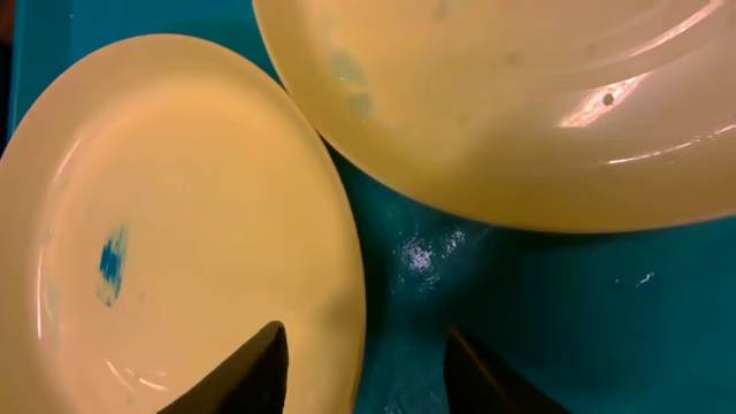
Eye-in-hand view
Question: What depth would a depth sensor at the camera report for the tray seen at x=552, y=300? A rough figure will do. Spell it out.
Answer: Eleven centimetres

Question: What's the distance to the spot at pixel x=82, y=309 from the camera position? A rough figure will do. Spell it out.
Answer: Seventeen centimetres

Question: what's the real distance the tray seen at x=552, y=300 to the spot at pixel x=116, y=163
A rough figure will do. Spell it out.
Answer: Eighteen centimetres

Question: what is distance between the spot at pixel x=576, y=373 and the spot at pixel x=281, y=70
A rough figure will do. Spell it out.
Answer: Thirteen centimetres

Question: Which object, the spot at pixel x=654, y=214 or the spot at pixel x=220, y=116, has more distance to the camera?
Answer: The spot at pixel x=220, y=116

